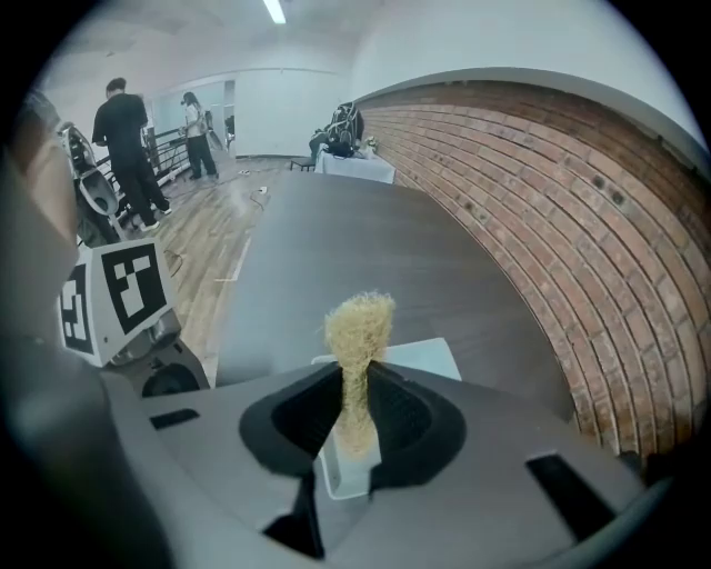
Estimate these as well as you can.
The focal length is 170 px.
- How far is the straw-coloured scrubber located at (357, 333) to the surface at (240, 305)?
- 23.6 centimeters.
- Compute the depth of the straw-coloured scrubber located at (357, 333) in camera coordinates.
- 10.4 centimeters.
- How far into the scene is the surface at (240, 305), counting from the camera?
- 24.6 centimeters.
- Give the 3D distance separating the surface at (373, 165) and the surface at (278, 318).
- 134.2 centimeters.
